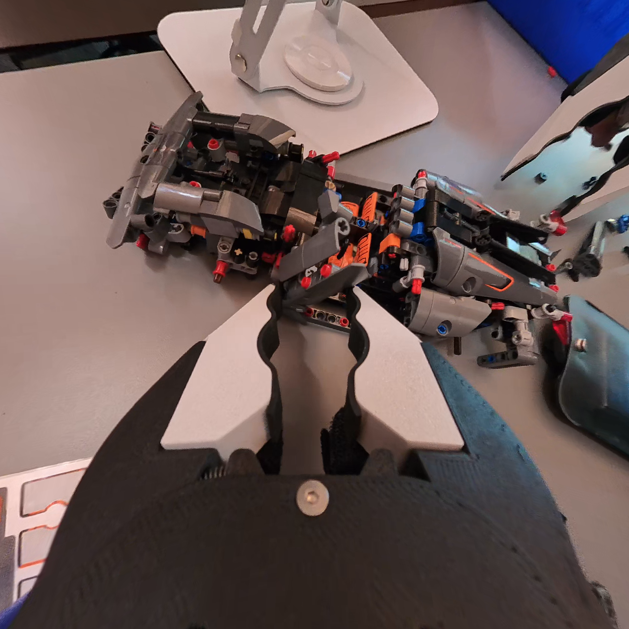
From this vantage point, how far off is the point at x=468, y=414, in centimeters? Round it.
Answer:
About 7 centimeters from the camera.
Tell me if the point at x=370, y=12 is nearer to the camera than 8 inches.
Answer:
Nope.
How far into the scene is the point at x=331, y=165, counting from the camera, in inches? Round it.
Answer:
Around 7 inches.
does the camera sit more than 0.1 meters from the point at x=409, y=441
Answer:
Nope.
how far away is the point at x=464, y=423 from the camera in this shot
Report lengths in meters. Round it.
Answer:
0.07 meters or so.
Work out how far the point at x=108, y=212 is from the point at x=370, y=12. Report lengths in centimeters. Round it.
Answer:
37 centimeters or so.
